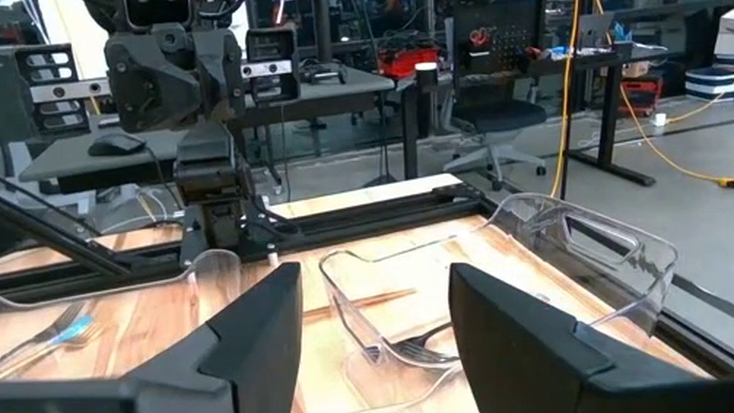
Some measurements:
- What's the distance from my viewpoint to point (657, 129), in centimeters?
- Looks like 389.6 cm.
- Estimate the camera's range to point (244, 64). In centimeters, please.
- It's roughly 35.3 cm from the lens.
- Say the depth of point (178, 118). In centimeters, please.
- I'd estimate 27.0 cm.
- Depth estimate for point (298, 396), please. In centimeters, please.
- Estimated at 40.2 cm.
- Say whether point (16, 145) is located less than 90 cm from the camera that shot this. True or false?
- False.
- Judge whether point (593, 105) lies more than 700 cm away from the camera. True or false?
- False.
